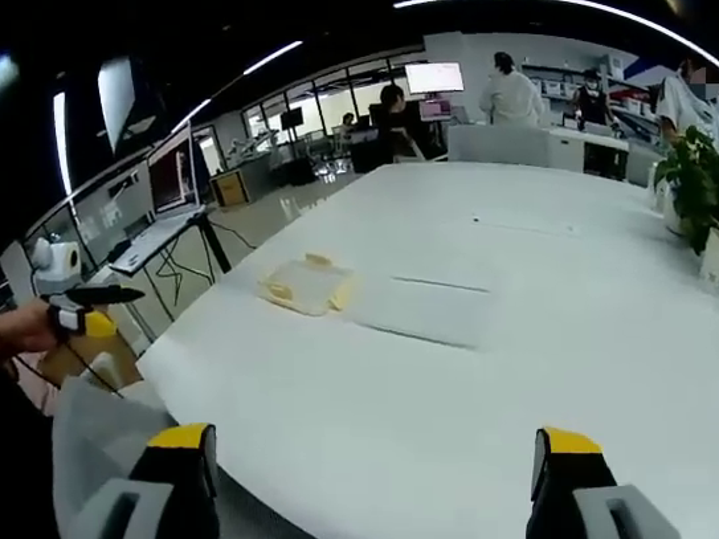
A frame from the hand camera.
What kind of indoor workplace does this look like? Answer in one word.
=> Laboratory
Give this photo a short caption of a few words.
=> Gripper view over a large white table
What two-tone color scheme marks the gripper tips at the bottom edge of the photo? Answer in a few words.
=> Yellow and black
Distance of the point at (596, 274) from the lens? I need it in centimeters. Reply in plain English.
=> 32.8 centimetres from the camera.
